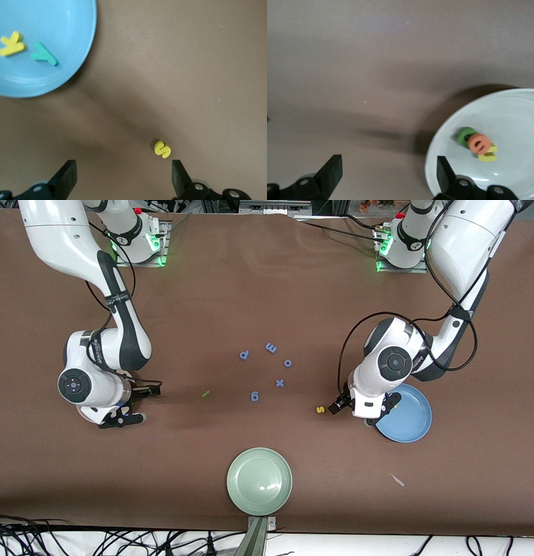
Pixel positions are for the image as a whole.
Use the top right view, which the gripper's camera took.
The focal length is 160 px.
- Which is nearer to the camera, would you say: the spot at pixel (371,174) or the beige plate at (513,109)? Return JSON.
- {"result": "beige plate at (513,109)"}
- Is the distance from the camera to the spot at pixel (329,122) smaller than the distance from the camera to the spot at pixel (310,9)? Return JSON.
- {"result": false}
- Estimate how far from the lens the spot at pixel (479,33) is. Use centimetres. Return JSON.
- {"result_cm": 17.4}
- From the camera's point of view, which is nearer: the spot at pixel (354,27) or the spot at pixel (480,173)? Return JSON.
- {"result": "spot at pixel (354,27)"}
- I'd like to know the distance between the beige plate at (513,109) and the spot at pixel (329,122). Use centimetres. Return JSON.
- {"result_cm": 23.3}
